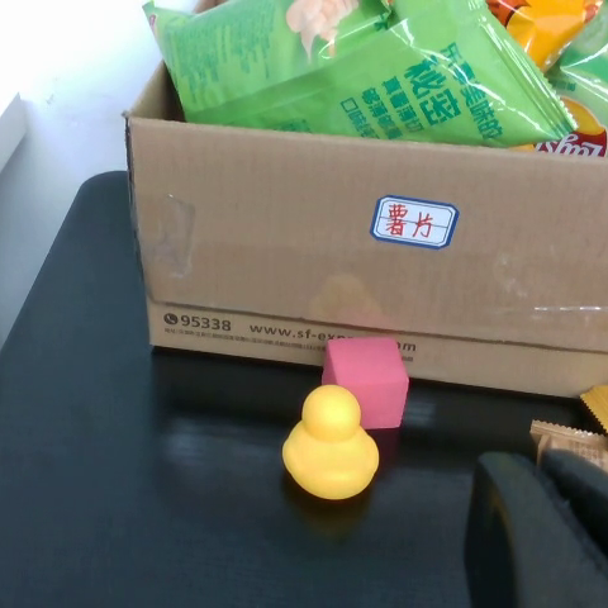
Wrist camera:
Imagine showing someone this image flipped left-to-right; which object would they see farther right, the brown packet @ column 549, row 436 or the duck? the duck
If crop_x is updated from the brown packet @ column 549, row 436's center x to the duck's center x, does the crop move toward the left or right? left
